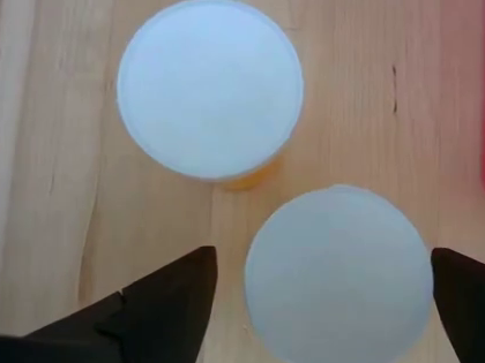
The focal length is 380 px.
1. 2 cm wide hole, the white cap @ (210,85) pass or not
No
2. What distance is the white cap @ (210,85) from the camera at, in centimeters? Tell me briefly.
About 9.0 cm from the camera.
